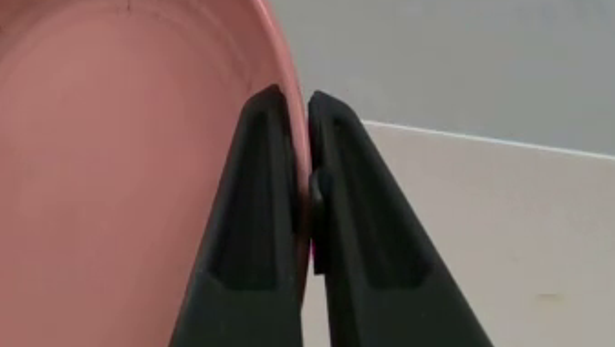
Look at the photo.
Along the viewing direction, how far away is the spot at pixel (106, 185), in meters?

0.152

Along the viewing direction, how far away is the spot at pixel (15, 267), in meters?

0.163

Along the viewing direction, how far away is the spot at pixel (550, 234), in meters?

0.556

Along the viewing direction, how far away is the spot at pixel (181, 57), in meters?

0.141

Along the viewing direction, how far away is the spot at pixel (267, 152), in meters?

0.097

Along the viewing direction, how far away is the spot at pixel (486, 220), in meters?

0.577

